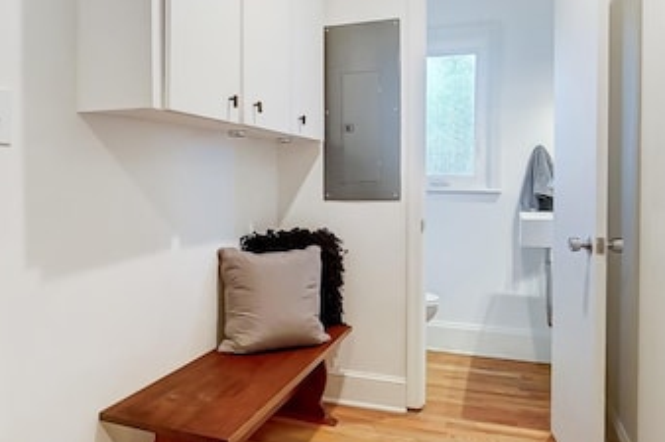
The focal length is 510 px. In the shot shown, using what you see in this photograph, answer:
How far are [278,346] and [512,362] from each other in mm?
1883

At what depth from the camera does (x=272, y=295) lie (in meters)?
2.17

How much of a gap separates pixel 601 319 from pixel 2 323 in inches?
71.3

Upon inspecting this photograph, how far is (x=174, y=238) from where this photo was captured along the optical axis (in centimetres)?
187

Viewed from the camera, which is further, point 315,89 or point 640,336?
point 315,89

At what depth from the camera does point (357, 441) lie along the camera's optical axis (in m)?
2.31

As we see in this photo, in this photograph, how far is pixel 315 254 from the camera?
2357 mm

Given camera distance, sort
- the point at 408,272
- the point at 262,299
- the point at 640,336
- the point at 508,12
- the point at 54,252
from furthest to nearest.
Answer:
1. the point at 508,12
2. the point at 408,272
3. the point at 262,299
4. the point at 640,336
5. the point at 54,252

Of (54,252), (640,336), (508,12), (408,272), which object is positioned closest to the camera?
(54,252)

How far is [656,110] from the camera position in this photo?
1636 mm

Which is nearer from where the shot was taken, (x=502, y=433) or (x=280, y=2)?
(x=280, y=2)

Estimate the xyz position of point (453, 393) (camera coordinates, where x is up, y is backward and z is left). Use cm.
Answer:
(-93, -286, -64)

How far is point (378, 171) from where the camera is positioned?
257cm

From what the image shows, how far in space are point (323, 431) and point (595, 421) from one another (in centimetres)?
113

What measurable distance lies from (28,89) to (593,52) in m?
1.79

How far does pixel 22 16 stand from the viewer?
1179mm

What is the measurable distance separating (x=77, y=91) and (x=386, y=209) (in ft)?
5.23

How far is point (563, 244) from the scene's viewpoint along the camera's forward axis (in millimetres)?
2175

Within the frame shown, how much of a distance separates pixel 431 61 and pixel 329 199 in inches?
58.8

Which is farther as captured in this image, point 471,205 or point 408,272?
point 471,205

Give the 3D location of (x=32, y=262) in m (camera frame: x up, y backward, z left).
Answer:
(-0.10, -1.24, 0.77)

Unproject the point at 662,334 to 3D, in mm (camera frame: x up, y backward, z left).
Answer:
(-332, -1601, -968)

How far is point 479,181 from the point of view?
346cm
